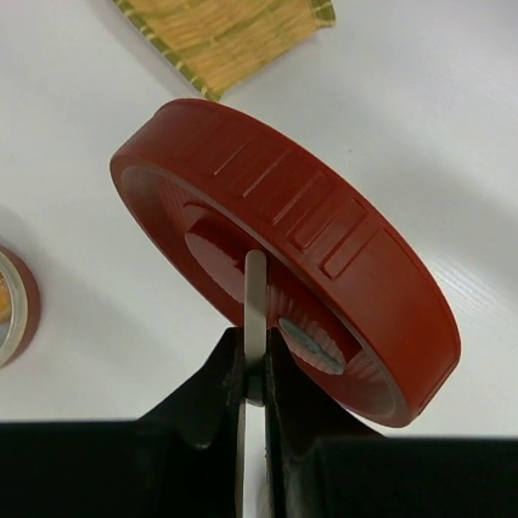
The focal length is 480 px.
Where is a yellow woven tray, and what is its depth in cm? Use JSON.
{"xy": [217, 32], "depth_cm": 39.9}
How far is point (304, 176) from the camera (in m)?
0.093
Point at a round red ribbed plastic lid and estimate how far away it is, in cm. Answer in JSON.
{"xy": [217, 185], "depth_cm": 9.4}
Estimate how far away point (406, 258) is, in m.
0.095
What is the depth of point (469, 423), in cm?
42.2
